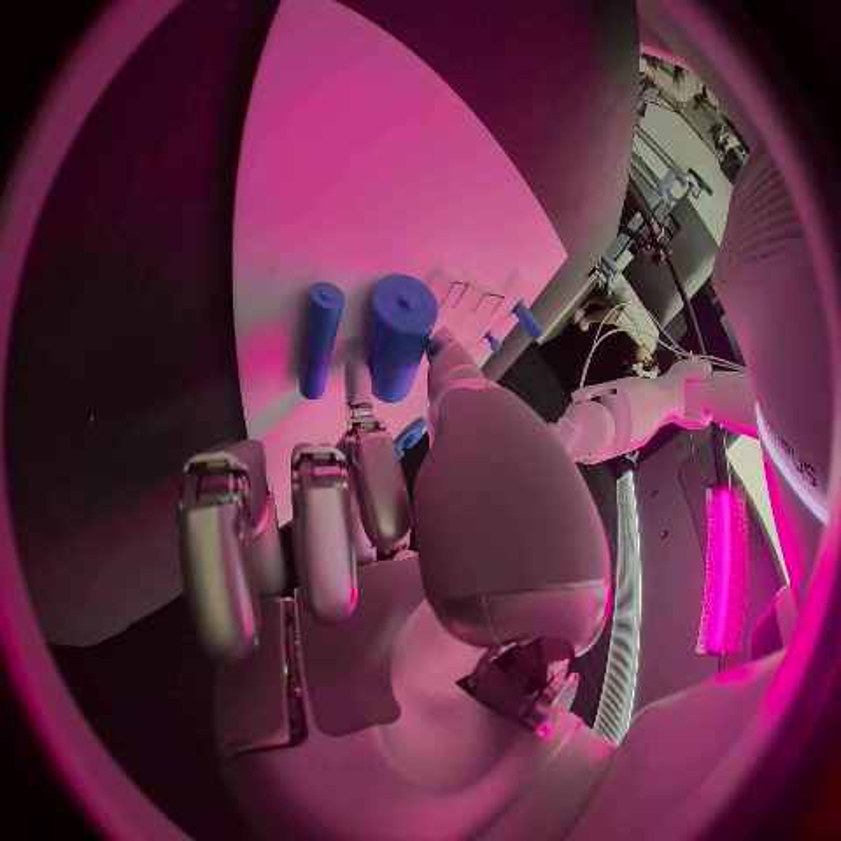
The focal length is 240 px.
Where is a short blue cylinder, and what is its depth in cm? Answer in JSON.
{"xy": [325, 302], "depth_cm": 7.8}
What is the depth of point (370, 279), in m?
0.102
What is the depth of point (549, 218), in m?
0.161
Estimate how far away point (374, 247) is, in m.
0.090
